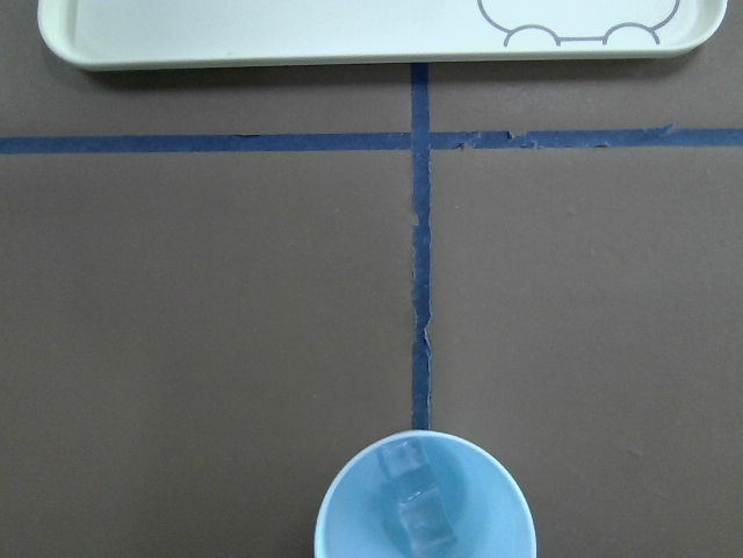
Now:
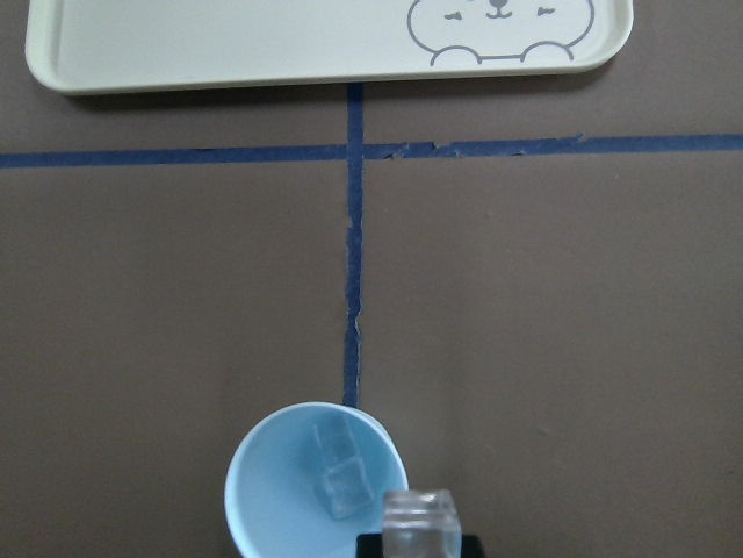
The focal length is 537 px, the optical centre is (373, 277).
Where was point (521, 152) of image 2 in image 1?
[605, 144]
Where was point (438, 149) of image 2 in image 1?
[513, 139]
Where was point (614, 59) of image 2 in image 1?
[704, 45]
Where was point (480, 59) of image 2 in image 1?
[558, 41]
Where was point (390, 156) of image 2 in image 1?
[460, 146]
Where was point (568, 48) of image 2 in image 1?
[653, 31]
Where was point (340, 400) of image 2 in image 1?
[411, 421]
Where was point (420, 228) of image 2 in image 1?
[496, 227]
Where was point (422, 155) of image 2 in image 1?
[495, 145]
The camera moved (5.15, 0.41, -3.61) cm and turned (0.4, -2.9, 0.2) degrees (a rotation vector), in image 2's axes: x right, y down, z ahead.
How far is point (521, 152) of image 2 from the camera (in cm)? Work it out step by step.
Match in image 1: (605, 144)
Lens distortion: small
With the camera's turn undone = (605, 144) rotated by (-0.4, 2.9, -0.2) degrees = (637, 144)
Shift in x = 637 - 521 = 116 px
Pixels from centre = 637 - 373 = 264 px
Depth = (focal length * move right - pixels from centre * move ahead) / shift = (537 * 5.15 - 264 * (-3.61)) / 116 = (2765.55 - (-953.04)) / 116 = 3718.59 / 116 = 32.1 cm
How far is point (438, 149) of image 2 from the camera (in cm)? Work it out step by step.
Match in image 1: (513, 139)
Lens distortion: small
With the camera's turn undone = (513, 139) rotated by (-0.4, 2.9, -0.2) degrees = (542, 140)
Shift in x = 542 - 438 = 104 px
Pixels from centre = 542 - 373 = 169 px
Depth = (focal length * move right - pixels from centre * move ahead) / shift = (537 * 5.15 - 169 * (-3.61)) / 104 = (2765.55 - (-610.09)) / 104 = 3375.64 / 104 = 32.5 cm
